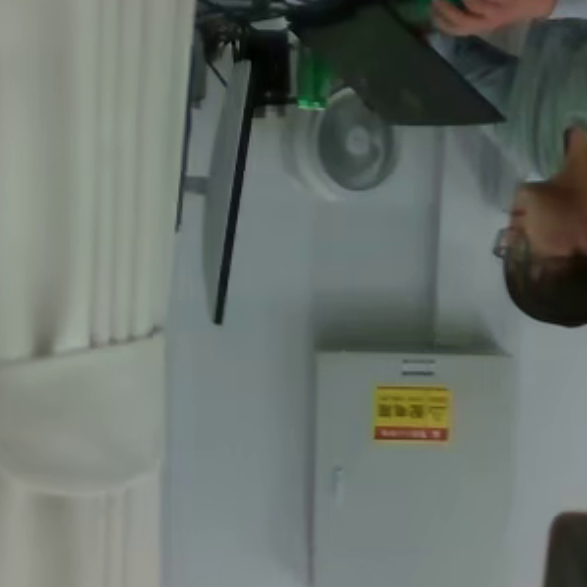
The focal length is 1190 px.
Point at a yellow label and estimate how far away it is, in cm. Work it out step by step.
Position in the image: (409, 413)
Opposite edges: (373, 416), (450, 416)
Size in pixels = 450 - 373 = 77 px
True size ≈ 22.9 cm
Distance = focal length × true size / size in pixels = 1190 × 22.9 / 77 = 353.9 cm
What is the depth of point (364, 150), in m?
3.298
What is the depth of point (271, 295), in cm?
360.9
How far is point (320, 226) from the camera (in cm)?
357.9
